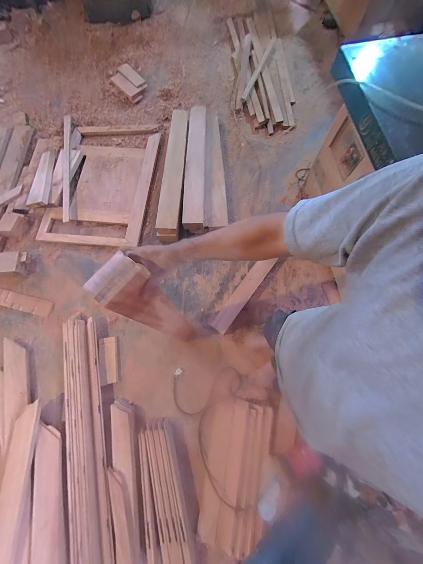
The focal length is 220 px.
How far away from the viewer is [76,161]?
1552 mm

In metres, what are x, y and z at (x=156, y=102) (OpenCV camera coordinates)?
(-0.451, -1.478, 1.791)

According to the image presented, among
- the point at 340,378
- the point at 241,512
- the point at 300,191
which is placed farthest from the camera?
the point at 300,191

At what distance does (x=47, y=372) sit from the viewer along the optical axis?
4.273 feet

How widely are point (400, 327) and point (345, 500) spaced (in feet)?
1.092

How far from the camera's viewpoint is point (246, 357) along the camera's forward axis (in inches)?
52.95

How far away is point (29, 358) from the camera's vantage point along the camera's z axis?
1318 millimetres

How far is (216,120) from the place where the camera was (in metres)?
1.668

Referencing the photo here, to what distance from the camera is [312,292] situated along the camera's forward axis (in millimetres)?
1419

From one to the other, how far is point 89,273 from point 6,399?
82.9 cm

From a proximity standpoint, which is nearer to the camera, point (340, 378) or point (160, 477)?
point (340, 378)

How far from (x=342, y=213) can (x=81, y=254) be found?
5.350ft

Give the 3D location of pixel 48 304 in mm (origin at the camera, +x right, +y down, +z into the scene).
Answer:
(-1077, 151, 1433)

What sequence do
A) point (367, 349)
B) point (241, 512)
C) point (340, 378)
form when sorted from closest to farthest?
point (367, 349), point (340, 378), point (241, 512)

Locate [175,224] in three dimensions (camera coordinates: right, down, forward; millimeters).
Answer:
(-231, -364, 1386)

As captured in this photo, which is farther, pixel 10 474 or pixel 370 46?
pixel 10 474

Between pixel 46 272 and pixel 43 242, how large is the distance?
0.212 meters

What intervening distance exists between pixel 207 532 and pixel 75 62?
3.411 metres

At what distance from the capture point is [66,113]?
5.806 feet

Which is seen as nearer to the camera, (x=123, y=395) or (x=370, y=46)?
(x=370, y=46)

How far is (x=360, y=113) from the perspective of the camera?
842 millimetres

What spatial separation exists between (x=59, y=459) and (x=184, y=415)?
2.212ft

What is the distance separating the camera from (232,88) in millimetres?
1814
